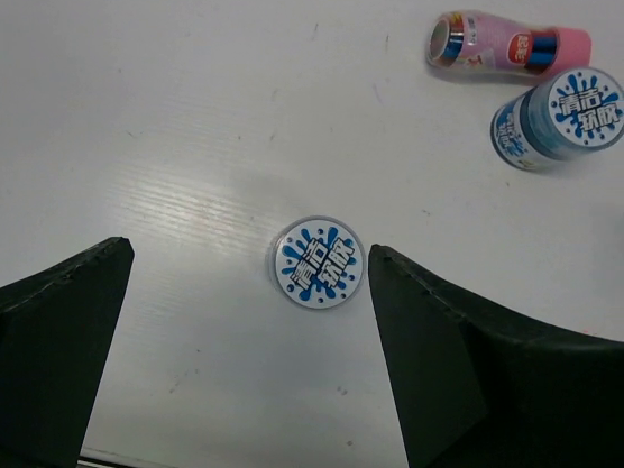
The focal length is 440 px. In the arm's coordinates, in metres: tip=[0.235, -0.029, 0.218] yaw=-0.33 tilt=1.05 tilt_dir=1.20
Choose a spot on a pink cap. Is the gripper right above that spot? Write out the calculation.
Pink cap: pixel (575, 42)
Spot straight below the gripper: (237, 264)
Offset right in the picture ≈ 0.266 m
Offset up in the picture ≈ 0.179 m
Picture right, in the arm's axes = (cos(yaw), sin(yaw)) = (cos(-0.33), sin(-0.33)) = (0.946, -0.324)
Picture up, in the arm's axes = (-sin(yaw), cos(yaw)) = (0.324, 0.946)
Move = offset right × picture right + offset up × picture up = 0.266 × (0.946, -0.324) + 0.179 × (0.324, 0.946) = (0.310, 0.083) m
New position = tip + move = (0.235, -0.029) + (0.310, 0.083) = (0.545, 0.054) m
Distance to move = √(0.310² + 0.083²) = 0.321 m
Lined up (within 0.02 m)? 0.321 ≥ 0.02, so no
